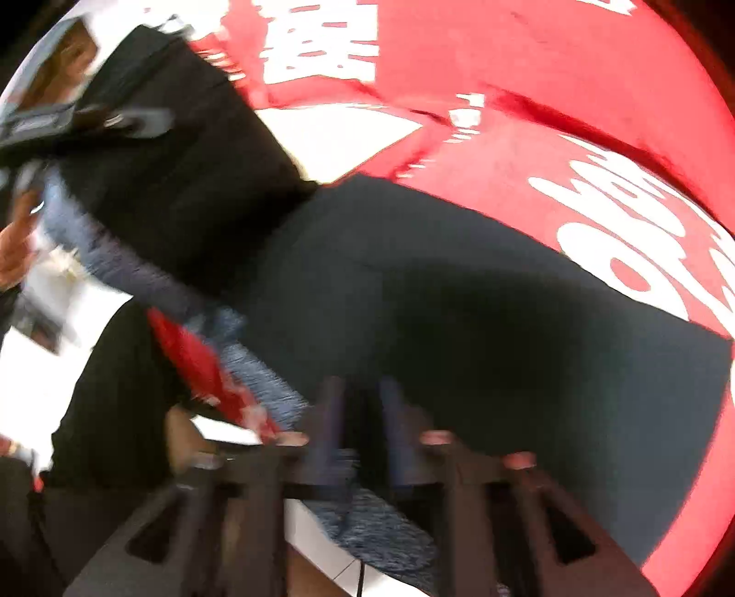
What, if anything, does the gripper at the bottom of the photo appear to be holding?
It doesn't appear to be holding anything, though dark fabric can be seen behind its fingers.
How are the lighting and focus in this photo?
The photo is brightly lit, with some washed-out pale areas, and the gripper in the foreground is blurry.
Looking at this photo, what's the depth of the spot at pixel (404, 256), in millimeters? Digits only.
163
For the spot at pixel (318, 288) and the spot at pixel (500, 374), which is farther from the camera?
spot at pixel (318, 288)
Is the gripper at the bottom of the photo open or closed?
Slightly open, with a narrow gap.
